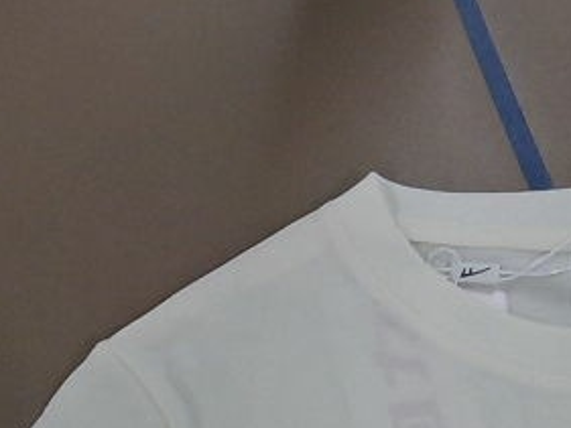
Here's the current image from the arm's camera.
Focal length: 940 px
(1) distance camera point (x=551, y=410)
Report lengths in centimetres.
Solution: Point (x=551, y=410) sits about 36.3 cm away.
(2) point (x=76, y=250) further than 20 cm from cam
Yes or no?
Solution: Yes
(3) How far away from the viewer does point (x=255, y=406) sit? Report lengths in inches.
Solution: Looks like 14.0 in.
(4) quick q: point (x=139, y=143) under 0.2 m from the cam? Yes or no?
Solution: No
